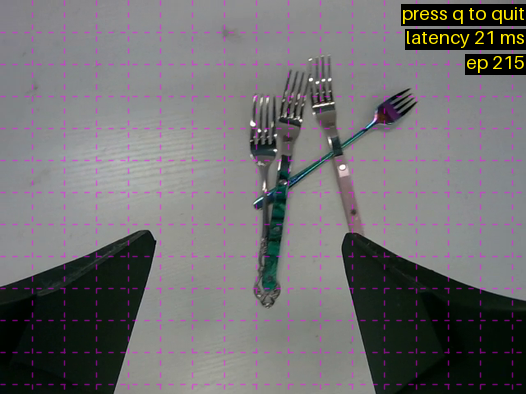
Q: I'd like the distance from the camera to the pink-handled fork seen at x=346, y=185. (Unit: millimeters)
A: approx. 321mm
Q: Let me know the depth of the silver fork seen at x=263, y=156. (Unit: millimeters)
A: approx. 317mm
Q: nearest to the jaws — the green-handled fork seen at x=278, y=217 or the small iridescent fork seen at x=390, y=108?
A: the green-handled fork
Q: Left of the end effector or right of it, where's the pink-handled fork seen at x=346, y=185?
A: right
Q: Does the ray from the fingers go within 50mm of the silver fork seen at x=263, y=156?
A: no
